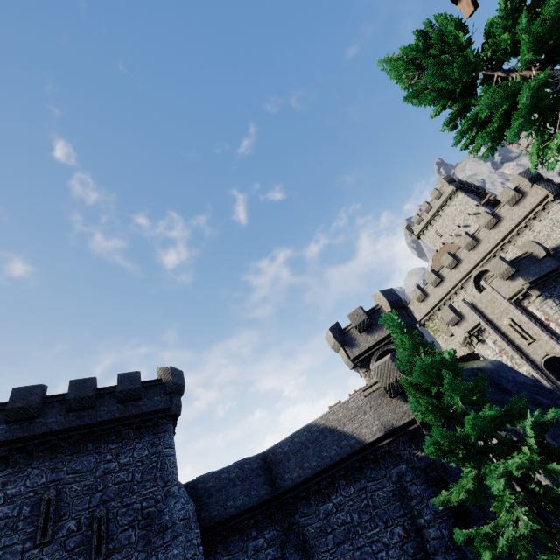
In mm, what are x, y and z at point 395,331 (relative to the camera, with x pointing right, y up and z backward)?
(5211, -2318, -12680)

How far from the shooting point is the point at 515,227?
96.5ft

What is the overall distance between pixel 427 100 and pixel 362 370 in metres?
17.9

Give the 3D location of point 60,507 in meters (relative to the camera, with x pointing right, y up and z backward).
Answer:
(-10.67, -11.05, -13.62)

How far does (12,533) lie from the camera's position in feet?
41.1

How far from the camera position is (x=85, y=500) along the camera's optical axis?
1408cm

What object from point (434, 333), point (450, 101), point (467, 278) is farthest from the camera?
point (434, 333)

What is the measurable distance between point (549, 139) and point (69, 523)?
83.7 ft

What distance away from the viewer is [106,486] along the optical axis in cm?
1475

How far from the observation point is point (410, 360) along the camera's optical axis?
11500mm

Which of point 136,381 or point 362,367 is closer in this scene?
point 136,381

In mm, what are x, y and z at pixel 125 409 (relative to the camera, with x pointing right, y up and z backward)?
(-9489, -7983, -17203)

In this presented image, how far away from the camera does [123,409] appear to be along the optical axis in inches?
676

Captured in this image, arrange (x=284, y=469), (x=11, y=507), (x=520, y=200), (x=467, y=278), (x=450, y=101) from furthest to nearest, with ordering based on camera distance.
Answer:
(x=467, y=278) > (x=520, y=200) > (x=284, y=469) > (x=11, y=507) > (x=450, y=101)

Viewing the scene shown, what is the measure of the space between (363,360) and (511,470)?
13974mm

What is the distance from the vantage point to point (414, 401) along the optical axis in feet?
36.0

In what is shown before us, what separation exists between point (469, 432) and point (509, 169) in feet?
282

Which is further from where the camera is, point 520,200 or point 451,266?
point 451,266

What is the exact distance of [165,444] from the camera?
17062mm

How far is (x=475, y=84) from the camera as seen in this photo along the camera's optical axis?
10.7m

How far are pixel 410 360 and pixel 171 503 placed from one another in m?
14.6

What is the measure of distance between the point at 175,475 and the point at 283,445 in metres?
6.72

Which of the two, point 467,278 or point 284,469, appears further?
point 467,278
